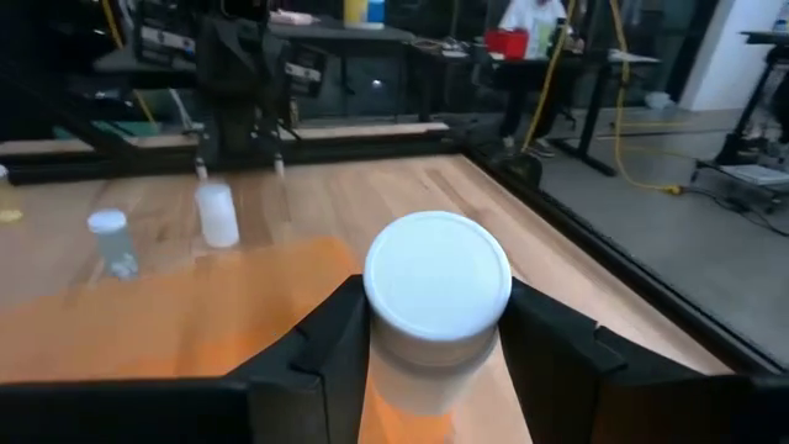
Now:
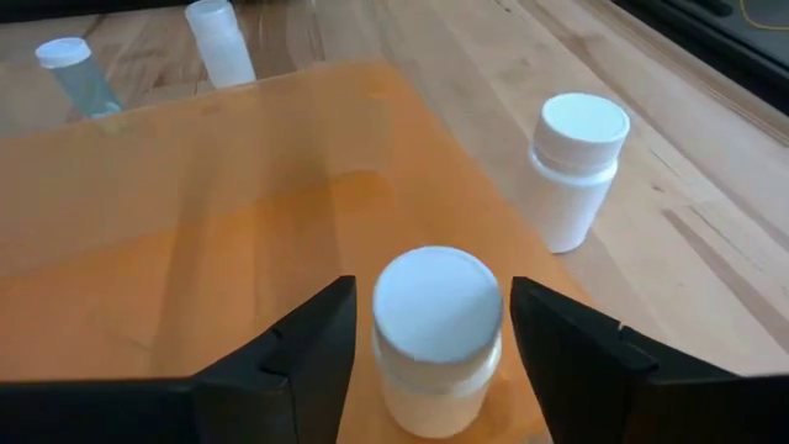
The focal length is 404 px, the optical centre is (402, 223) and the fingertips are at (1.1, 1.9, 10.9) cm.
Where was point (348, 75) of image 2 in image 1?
[313, 247]
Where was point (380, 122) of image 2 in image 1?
[332, 277]
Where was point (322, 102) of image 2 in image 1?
[294, 264]
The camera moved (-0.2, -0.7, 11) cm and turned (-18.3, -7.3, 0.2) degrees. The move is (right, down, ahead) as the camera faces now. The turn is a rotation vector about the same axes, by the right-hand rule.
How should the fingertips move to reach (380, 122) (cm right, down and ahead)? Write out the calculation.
Match in image 1: (332, 277)
Lens distortion: small
Corrected for the turn = (332, 277) rotated by (18.3, 7.3, -0.2) degrees = (384, 147)
Disparity in y = 147 - 122 = 25 px
Pixels from centre = 147 - 223 = -76 px
Depth = (focal length · move down - pixels from centre · move ahead) / disparity = (404 · (-0.7) - (-76) · 11) / 25 = (-282.8 - (-836)) / 25 = 553.2 / 25 = 22.1 cm
Right of the camera = (x - centre x) · depth / focal length = (380 - 402) · 22.1 / 404 = -1.2 cm
Down from the camera = (y - centre y) · depth / focal length = (122 - 223) · 22.1 / 404 = -5.5 cm
Offset = (right, down, depth) - fingertips = (-1.2, -5.5, 22.1) - (1.1, 1.9, 10.9) = (-2.3, -7.4, 11.2) cm
Would the fingertips close on that exact spot? no
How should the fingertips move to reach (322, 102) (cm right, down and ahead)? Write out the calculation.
Match in image 1: (294, 264)
Lens distortion: small
Corrected for the turn = (294, 264) rotated by (18.3, 7.3, -0.2) degrees = (346, 134)
Disparity in y = 134 - 102 = 32 px
Pixels from centre = 134 - 223 = -89 px
Depth = (focal length · move down - pixels from centre · move ahead) / disparity = (404 · (-0.7) - (-89) · 11) / 32 = (-282.8 - (-979)) / 32 = 696.2 / 32 = 21.8 cm
Right of the camera = (x - centre x) · depth / focal length = (322 - 402) · 21.8 / 404 = -4.3 cm
Down from the camera = (y - centre y) · depth / focal length = (102 - 223) · 21.8 / 404 = -6.5 cm
Offset = (right, down, depth) - fingertips = (-4.3, -6.5, 21.8) - (1.1, 1.9, 10.9) = (-5.4, -8.4, 10.9) cm
Would the fingertips close on that exact spot? no
